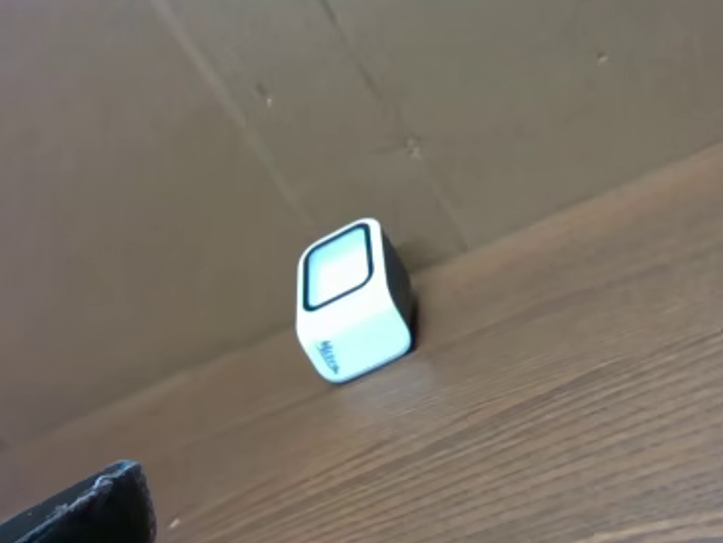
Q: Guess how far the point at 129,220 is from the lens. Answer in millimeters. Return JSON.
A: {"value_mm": 762}
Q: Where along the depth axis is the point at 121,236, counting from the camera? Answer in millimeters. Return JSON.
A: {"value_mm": 777}
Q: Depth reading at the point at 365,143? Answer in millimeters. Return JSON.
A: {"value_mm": 641}
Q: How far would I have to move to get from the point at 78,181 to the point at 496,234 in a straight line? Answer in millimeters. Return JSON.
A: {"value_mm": 459}
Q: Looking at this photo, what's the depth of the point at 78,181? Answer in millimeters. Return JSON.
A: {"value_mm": 752}
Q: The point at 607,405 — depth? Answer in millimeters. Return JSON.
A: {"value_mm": 360}
